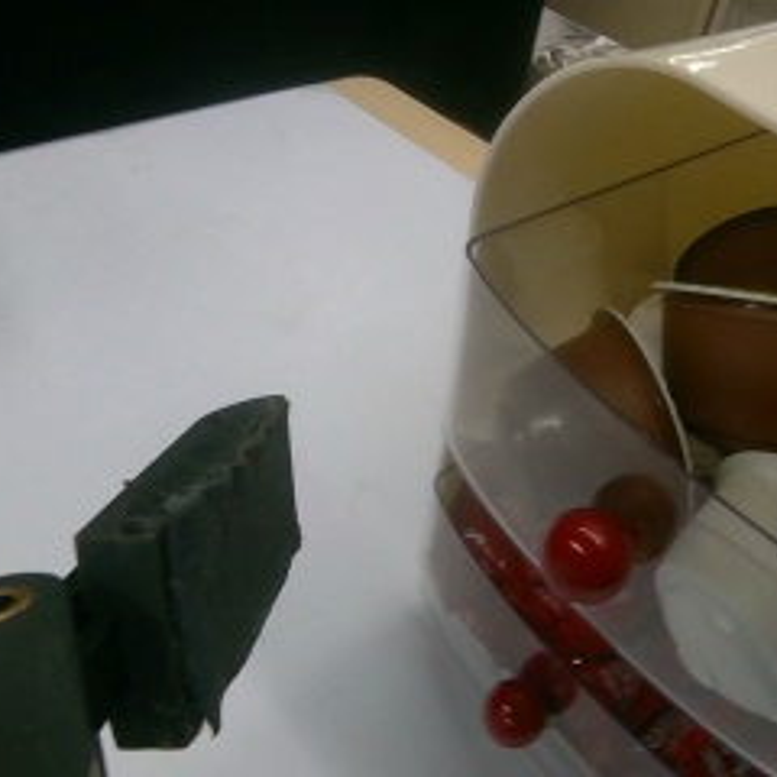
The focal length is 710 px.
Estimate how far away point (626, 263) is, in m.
0.172
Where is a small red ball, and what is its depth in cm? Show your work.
Pixel: (587, 551)
Edge pixels: (589, 509), (589, 603)
Size in the image = 603 - 509 = 94 px
Physical size ~ 1.7 cm
Depth = focal length * physical size / size in the image = 710 * 1.7 / 94 = 12.8 cm
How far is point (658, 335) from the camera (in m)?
0.157
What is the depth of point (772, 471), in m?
0.140
